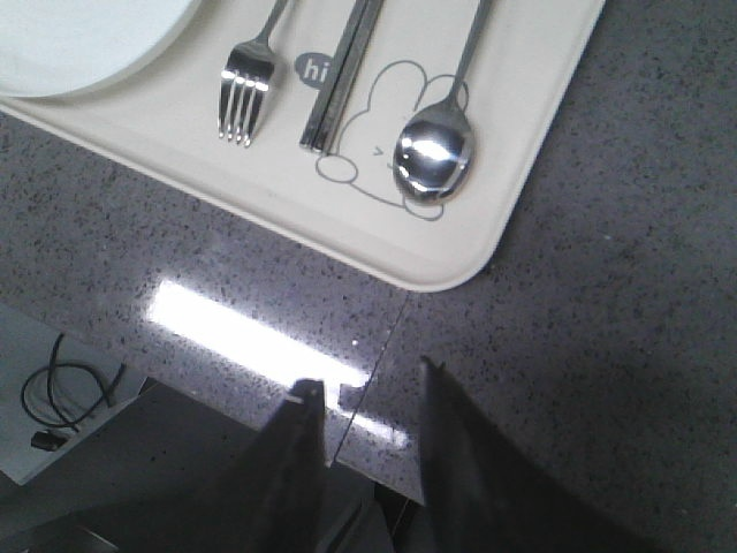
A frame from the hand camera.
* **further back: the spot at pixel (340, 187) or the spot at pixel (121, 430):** spot at pixel (121, 430)
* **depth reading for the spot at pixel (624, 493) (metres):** 0.248
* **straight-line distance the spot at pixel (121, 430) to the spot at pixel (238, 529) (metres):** 0.766
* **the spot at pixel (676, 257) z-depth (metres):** 0.258
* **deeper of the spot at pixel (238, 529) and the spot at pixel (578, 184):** spot at pixel (578, 184)
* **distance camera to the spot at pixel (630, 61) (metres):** 0.271
